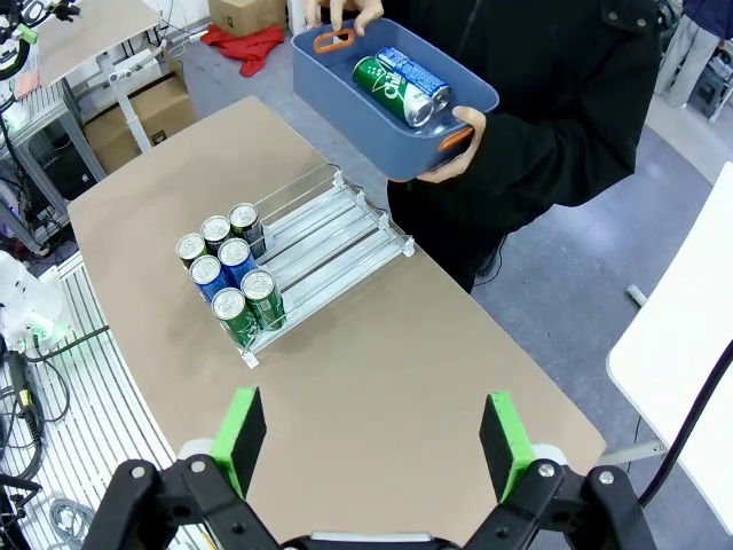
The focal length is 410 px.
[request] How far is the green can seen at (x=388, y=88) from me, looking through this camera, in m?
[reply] Approximately 0.559 m.
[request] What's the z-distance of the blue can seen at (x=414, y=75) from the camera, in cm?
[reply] 55.8 cm or so.
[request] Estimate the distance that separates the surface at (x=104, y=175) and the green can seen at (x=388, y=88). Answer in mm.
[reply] Roughly 1798 mm in a straight line.
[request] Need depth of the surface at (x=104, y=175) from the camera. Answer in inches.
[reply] Maybe 68.0 in.
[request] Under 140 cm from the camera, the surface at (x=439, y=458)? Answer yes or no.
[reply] Yes
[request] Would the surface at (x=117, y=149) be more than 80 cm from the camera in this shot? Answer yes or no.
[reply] Yes
